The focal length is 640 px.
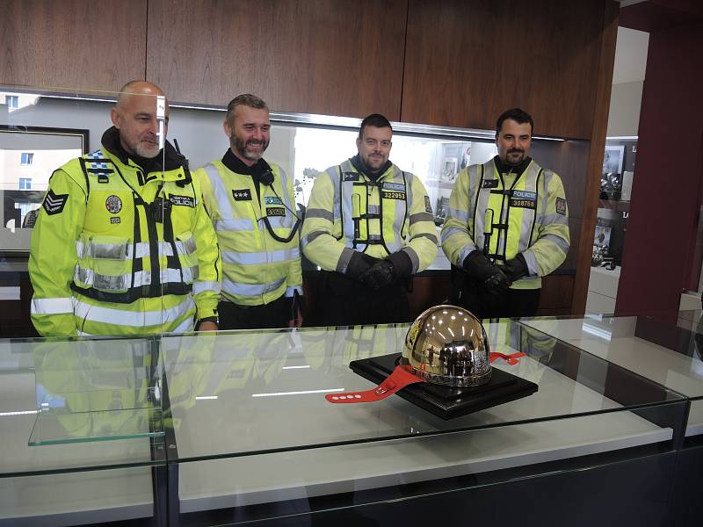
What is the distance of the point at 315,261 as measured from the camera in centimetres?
330

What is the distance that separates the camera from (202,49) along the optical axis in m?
3.39

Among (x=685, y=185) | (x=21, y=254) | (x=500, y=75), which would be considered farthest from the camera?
(x=685, y=185)

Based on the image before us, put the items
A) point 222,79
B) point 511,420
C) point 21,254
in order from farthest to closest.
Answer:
point 222,79, point 21,254, point 511,420

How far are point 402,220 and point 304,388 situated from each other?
2240mm

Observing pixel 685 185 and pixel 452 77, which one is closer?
pixel 452 77

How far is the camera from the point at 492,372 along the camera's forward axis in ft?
4.30

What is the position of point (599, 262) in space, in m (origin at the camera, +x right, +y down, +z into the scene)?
(2.53, -0.01, 6.55)

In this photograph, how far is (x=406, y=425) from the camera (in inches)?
44.4

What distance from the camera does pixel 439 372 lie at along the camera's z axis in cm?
121

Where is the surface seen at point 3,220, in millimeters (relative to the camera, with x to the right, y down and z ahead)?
(-848, -106, 1563)

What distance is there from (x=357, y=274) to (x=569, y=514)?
6.83 feet

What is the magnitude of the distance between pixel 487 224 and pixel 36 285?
262 cm

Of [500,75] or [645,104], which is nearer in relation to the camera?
[500,75]

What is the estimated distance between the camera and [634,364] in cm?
170

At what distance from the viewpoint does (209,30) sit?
133 inches

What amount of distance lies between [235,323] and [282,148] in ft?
4.04

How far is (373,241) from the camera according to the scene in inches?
133

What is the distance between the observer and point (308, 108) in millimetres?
3664

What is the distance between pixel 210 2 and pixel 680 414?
9.84 ft

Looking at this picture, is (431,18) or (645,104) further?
(645,104)

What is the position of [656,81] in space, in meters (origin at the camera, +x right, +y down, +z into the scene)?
(2.46, -1.47, 5.18)

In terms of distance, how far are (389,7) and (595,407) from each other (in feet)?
10.1
